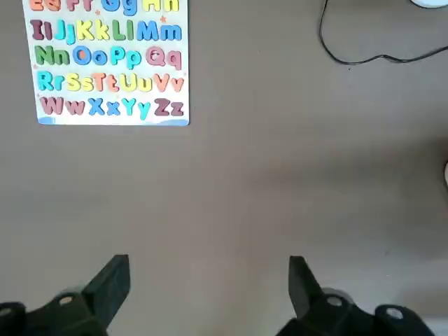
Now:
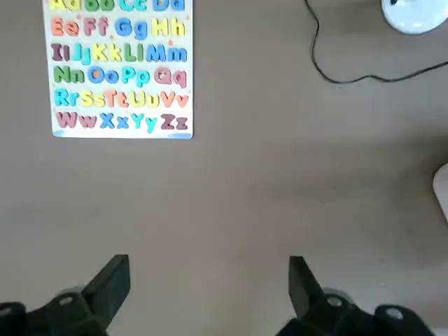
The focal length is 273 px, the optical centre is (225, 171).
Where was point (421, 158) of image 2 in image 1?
[433, 145]
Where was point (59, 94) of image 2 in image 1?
[43, 77]
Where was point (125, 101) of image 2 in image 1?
[115, 85]
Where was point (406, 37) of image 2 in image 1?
[423, 12]
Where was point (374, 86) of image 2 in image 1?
[385, 67]
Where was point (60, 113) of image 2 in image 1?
[45, 98]
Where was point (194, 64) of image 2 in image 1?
[190, 43]
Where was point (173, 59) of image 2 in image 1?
[166, 37]
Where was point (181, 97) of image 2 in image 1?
[176, 80]
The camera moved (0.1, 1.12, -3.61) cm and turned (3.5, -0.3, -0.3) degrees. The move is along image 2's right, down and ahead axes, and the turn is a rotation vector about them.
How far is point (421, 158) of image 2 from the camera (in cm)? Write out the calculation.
Match in image 1: (433, 145)
Lens distortion: small
Without the rotation = (433, 145) rotated by (-3.5, 0.3, 0.3) degrees = (435, 163)
Shift in x = 435 - 421 = 14 px
Pixels from centre = 435 - 225 = 210 px
Depth = (focal length * move right - pixels from centre * move ahead) / shift = (273 * 0.1 - 210 * (-3.61)) / 14 = (27.3 - (-758.1)) / 14 = 785.4 / 14 = 56.1 cm
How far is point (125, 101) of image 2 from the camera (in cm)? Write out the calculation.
Match in image 1: (115, 85)
Lens distortion: small
Without the rotation = (115, 85) rotated by (-3.5, 0.3, 0.3) degrees = (119, 103)
Shift in x = 119 - 125 = -6 px, too small to triangulate
Depth by eye ≈ 56.0 cm
